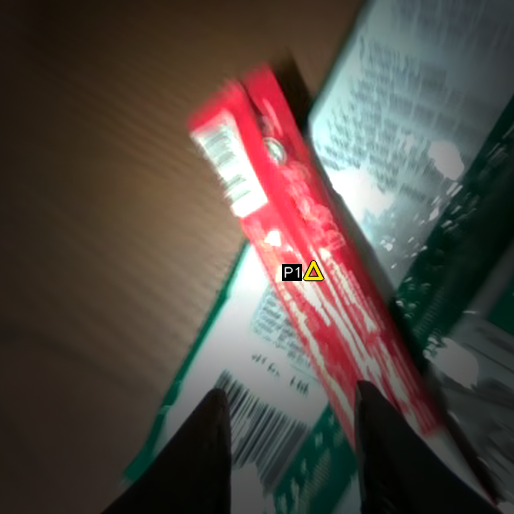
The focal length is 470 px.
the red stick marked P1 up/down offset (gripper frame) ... Up 0.9 cm.
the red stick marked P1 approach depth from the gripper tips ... 5.3 cm.
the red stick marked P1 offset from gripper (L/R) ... Right 1.0 cm.
